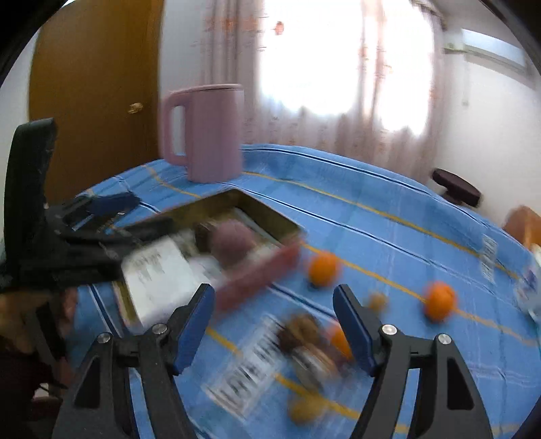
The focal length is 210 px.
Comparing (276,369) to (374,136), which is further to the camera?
(374,136)

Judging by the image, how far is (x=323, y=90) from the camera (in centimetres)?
101.6

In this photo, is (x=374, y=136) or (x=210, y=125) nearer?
(x=210, y=125)

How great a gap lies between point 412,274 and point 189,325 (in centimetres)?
26.9

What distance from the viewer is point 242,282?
7.02 inches

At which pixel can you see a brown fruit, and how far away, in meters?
(301,333), 0.152 meters

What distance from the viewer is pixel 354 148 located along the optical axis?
1263 mm

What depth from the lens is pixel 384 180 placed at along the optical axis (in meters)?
0.357

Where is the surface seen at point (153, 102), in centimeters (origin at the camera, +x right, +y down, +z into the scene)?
(-60.6, -66.2, 77.1)

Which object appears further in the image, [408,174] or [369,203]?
[408,174]

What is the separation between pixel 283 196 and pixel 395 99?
5.375 ft

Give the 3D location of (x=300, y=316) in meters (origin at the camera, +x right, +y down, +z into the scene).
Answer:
(0.023, 0.072, 0.165)

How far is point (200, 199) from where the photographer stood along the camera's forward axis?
10.83 inches

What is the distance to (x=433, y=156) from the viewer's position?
1715mm

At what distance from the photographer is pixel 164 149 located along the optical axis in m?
0.358

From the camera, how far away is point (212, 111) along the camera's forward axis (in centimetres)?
35.0

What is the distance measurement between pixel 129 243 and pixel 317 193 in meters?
0.340

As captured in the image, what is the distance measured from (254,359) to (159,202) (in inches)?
12.82
